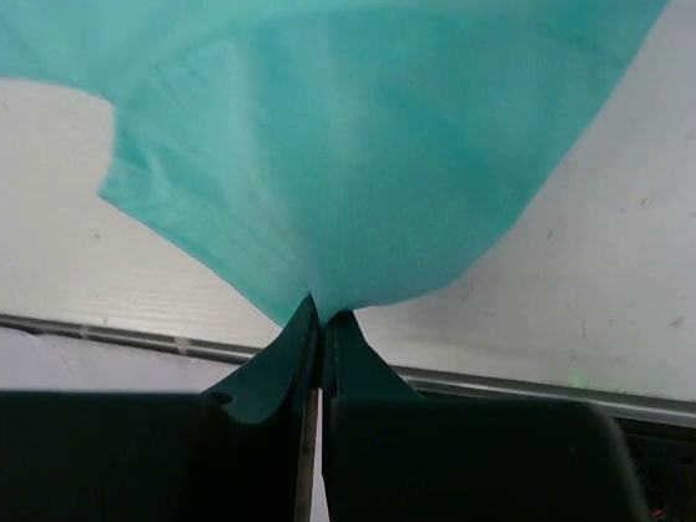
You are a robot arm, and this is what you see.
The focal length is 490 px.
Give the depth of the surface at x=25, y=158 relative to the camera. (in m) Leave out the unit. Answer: 0.226
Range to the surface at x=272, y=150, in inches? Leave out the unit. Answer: 7.7
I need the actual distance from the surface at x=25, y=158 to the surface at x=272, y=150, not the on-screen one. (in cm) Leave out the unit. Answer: 12.4
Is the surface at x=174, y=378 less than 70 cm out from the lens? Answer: yes
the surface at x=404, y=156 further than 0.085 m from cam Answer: yes
